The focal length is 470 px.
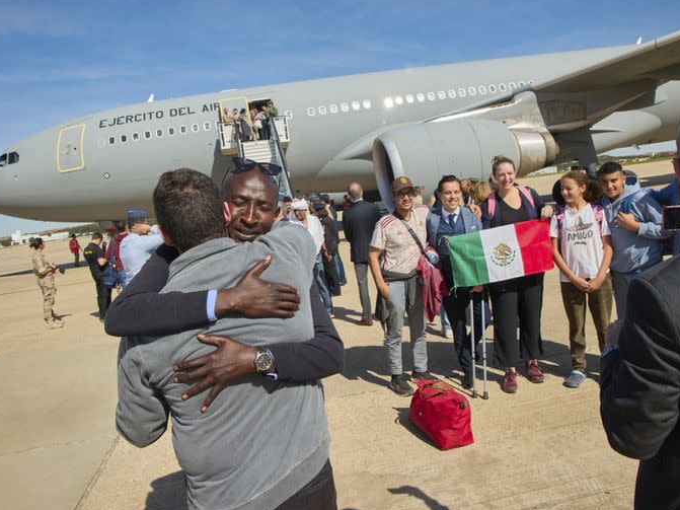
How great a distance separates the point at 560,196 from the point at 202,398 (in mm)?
3922

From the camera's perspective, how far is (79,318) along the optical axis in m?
8.37

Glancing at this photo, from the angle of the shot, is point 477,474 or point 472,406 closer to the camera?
point 477,474

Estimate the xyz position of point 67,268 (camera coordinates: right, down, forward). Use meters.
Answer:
(-9.95, 0.48, 16.78)

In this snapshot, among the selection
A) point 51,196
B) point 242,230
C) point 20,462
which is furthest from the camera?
point 51,196

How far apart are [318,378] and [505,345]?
308cm

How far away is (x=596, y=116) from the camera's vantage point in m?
12.1

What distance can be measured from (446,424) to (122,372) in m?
2.48

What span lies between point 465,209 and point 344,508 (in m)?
2.73

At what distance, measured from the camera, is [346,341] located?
18.9ft

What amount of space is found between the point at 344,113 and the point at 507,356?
33.0 ft

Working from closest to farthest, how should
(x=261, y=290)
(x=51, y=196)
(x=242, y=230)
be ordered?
(x=261, y=290), (x=242, y=230), (x=51, y=196)

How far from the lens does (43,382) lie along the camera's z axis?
5.32 m

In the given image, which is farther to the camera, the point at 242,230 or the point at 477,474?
the point at 477,474

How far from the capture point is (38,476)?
3.43 metres

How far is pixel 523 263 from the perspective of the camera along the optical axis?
4065 millimetres

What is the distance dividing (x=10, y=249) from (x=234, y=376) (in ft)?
174

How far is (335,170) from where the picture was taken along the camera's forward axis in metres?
13.3

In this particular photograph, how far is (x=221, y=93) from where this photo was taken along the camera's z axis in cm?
1333

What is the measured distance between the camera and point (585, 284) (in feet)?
13.6

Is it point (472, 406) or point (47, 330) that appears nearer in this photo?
point (472, 406)

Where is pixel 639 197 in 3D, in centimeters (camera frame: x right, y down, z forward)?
(244, -47, 388)

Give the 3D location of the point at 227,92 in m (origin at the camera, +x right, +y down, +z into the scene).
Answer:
(-3.26, -4.69, 13.42)
